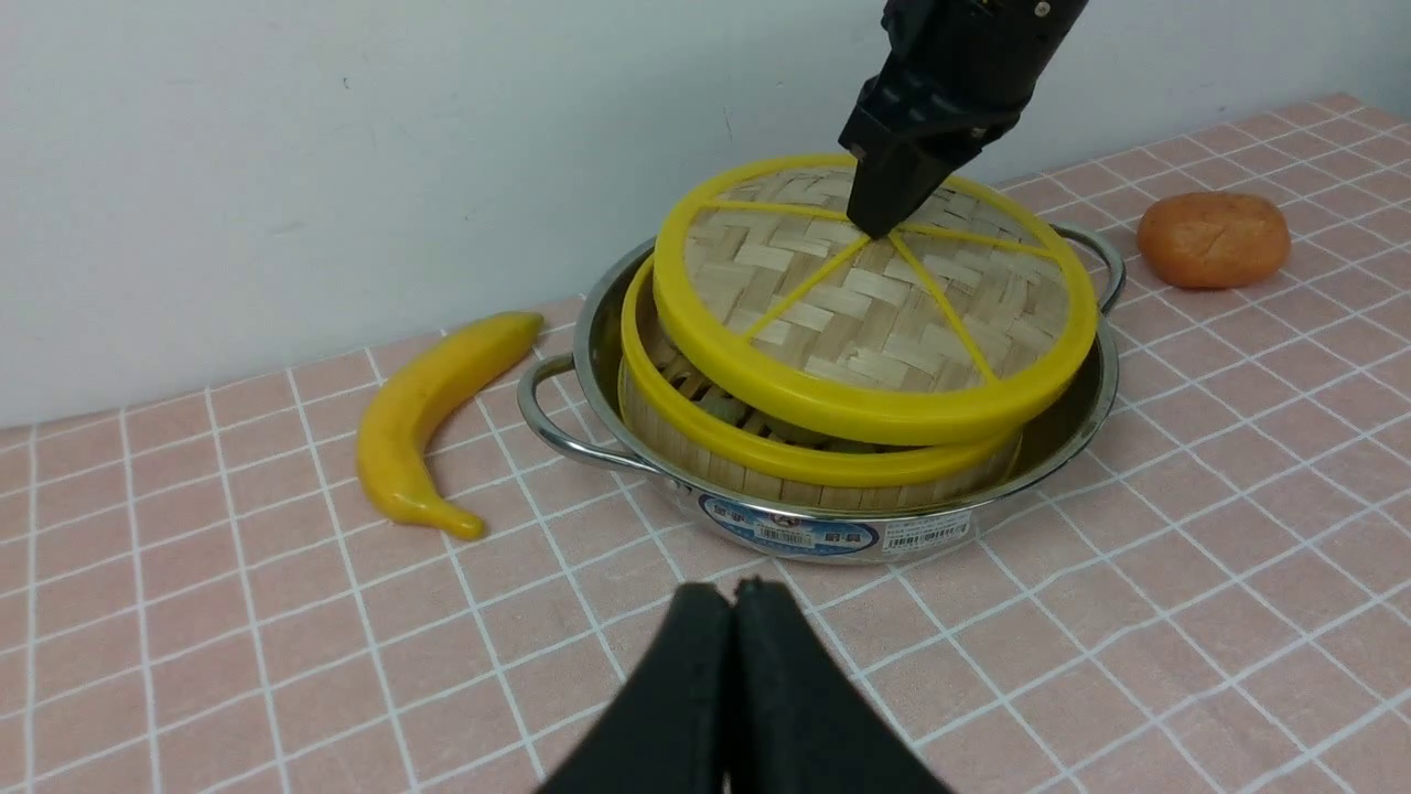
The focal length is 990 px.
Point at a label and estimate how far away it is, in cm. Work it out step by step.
Pixel: (796, 536)
Edges: (710, 517), (869, 547)
Size in the image = √((869 - 710)² + (547 - 517)²) = 162 px
Actual size ≈ 7.3 cm
Depth = focal length × actual size / size in the image = 990 × 7.3 / 162 = 44.6 cm
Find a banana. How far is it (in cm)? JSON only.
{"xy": [472, 356], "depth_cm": 57.5}
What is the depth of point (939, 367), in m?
0.446
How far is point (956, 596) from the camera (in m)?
0.472
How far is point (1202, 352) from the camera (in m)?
0.612
